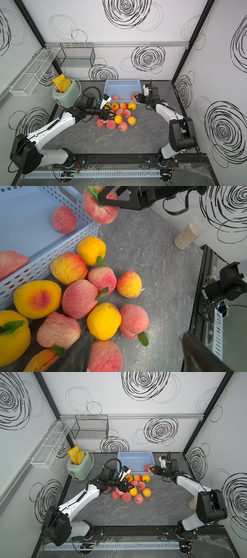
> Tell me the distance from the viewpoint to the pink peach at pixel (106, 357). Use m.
0.19 metres
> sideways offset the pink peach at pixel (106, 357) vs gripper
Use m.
0.05 metres left
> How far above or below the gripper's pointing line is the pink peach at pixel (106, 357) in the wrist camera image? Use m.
0.12 metres down
